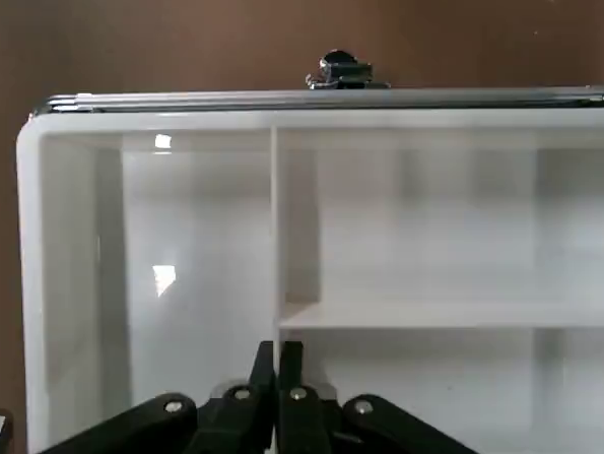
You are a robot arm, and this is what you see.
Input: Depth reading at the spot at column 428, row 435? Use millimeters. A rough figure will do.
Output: 89mm
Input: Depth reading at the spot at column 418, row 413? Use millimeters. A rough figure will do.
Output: 165mm
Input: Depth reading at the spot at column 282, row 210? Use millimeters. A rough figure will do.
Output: 161mm
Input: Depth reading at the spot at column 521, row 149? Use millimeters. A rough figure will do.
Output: 159mm
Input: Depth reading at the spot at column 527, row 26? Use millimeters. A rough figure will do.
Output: 283mm
